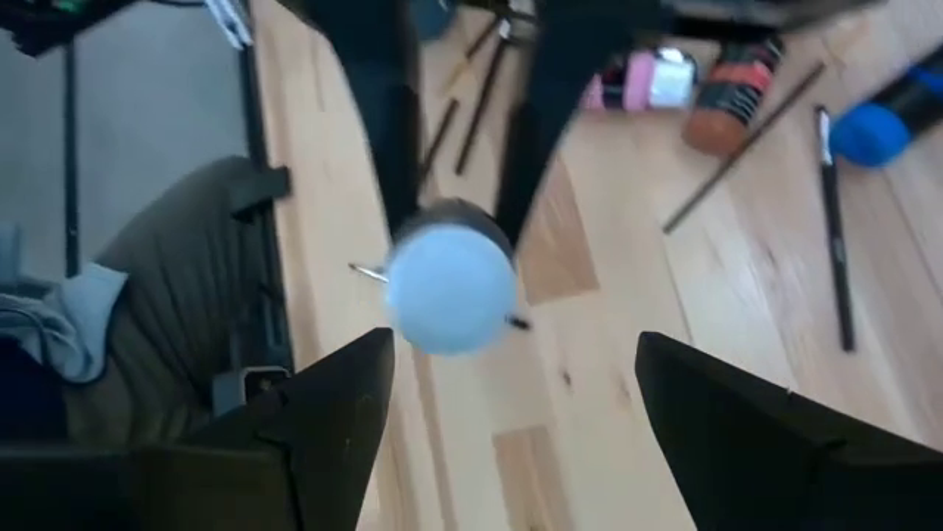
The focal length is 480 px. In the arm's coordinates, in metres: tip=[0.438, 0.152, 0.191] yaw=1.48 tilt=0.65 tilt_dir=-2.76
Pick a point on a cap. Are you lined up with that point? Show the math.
Cap: pixel (448, 288)
Spot straight below the gripper: (517, 348)
Error right in the image ≈ -0.009 m
Error up in the image ≈ 0.011 m
Image right, in the arm's axes = (cos(yaw), sin(yaw)) = (cos(1.48), sin(1.48)) = (0.091, 0.996)
Image up, in the arm's axes = (-sin(yaw), cos(yaw)) = (-0.996, 0.091)
Move = error right × image right + error up × image up = -0.009 × (0.091, 0.996) + 0.011 × (-0.996, 0.091) = (-0.012, -0.008) m
Target = tip + move = (0.438, 0.152) + (-0.012, -0.008) = (0.426, 0.144) m
Length of the move = √((-0.012)² + (-0.008)²) = 0.014 m
Lined up (within 0.02 m)? 0.014 < 0.02, so yes
